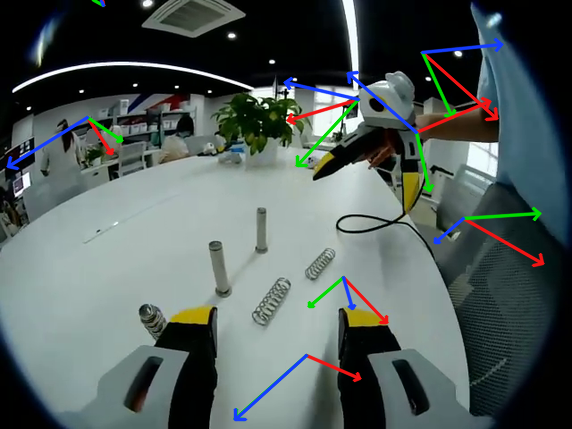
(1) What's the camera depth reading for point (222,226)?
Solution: 297 millimetres.
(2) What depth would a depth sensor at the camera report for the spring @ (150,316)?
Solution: 79 millimetres, roughly.
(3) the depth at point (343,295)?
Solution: 177 millimetres.
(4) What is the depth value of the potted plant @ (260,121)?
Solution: Approximately 644 millimetres.
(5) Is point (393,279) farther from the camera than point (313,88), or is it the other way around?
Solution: Point (313,88), by depth.
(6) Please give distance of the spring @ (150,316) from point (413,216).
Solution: Roughly 2967 millimetres in a straight line.
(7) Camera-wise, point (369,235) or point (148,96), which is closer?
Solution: Point (369,235).
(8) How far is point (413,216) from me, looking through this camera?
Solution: Maybe 2261 millimetres.
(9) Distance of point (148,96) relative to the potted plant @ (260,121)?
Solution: Best guess: 5976 millimetres.
